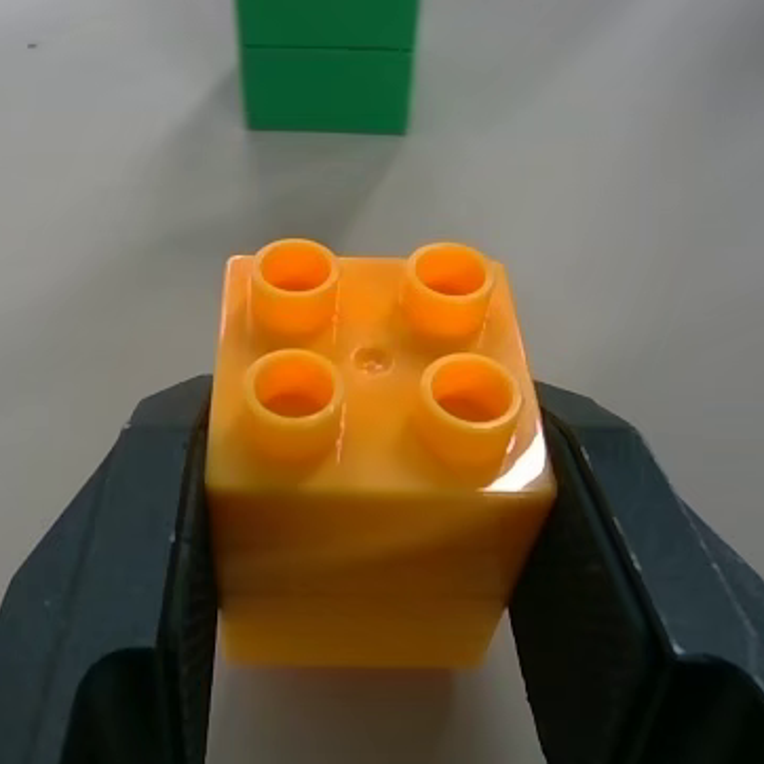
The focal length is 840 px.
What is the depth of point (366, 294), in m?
0.090
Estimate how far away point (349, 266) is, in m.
0.093
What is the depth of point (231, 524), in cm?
7.5
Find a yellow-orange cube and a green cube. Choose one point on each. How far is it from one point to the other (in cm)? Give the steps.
Yellow-orange cube: pixel (378, 480), depth ≈ 7.3 cm
Green cube: pixel (300, 89), depth ≈ 15.4 cm
Offset across the image ≈ 6.0 cm
Depth offset = 15.4 − 7.3 = 8.1 cm
Total distance = √(offset across the image² + depth offset²) = √(6.0² + 8.1²) = 10.1 cm
